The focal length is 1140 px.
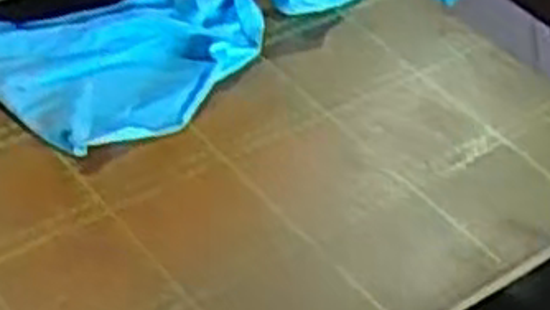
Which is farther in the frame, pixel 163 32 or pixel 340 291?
pixel 163 32

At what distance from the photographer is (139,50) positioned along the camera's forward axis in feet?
3.00

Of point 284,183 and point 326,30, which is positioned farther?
point 326,30

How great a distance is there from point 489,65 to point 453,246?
0.23 meters

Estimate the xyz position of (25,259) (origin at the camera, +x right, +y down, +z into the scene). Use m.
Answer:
(-0.167, 0.070, 0.765)

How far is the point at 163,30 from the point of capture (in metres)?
0.94

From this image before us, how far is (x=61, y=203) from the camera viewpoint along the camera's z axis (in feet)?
2.66

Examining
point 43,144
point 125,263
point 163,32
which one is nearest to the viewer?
point 125,263

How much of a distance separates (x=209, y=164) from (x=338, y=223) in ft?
0.35

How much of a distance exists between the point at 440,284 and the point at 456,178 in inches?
4.06

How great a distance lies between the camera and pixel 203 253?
0.79 metres

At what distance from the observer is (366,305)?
0.76 metres

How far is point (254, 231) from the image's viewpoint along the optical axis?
808 mm

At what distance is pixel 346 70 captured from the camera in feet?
3.06

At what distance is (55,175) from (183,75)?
0.438 feet

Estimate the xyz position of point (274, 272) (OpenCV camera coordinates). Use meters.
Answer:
(-0.001, 0.080, 0.776)

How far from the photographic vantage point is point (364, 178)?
85.7cm

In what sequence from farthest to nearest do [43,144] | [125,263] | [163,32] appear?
[163,32] > [43,144] > [125,263]

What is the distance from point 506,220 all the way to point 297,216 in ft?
0.50

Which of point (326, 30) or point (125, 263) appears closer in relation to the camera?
point (125, 263)

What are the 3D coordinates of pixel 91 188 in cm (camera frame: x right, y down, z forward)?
(-13.2, 2.4, 82.2)

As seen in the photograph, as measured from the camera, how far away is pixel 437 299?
77.2cm

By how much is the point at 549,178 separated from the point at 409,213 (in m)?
0.12
